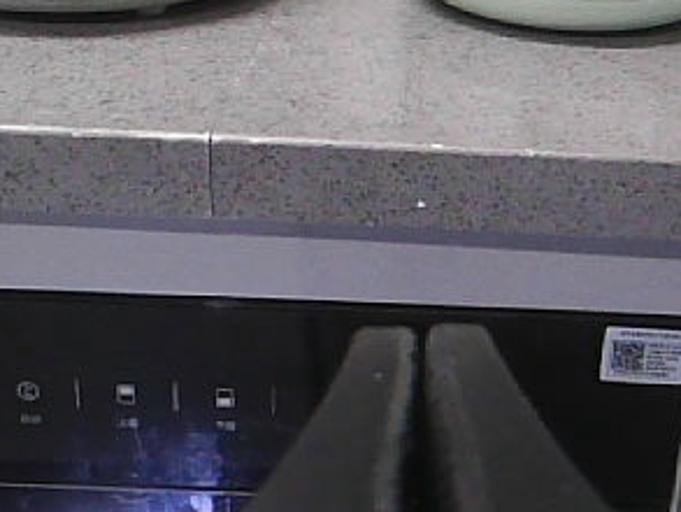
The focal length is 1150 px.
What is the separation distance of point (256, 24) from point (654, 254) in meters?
0.253

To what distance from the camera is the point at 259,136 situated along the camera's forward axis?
1.626 ft

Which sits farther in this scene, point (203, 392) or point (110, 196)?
point (203, 392)

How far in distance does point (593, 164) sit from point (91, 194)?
21.7cm

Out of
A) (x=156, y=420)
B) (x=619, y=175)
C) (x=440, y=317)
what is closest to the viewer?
(x=619, y=175)

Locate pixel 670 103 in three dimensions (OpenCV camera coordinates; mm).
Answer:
(155, -71, 533)

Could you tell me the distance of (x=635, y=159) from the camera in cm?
47.9

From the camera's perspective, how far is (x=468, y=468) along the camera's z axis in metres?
0.091

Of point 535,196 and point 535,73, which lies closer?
point 535,196

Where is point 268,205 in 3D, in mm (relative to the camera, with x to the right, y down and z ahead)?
(-31, -22, 506)

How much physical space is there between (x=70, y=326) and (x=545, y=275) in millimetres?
224

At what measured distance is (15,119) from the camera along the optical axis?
0.509 metres

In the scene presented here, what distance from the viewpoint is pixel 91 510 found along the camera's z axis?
617 millimetres

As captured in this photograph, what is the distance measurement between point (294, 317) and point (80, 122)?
0.133 metres

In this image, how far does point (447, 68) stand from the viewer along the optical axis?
57.3 centimetres

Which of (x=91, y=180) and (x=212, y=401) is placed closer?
(x=91, y=180)

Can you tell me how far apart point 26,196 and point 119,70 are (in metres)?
0.085

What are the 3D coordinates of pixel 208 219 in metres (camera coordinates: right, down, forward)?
(-0.059, -0.016, 0.523)

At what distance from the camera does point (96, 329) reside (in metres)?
0.563

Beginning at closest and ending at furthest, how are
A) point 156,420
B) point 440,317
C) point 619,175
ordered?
point 619,175, point 440,317, point 156,420

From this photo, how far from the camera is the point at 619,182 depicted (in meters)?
0.485

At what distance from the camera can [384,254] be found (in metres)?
0.528

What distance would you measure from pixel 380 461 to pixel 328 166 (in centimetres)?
40.7
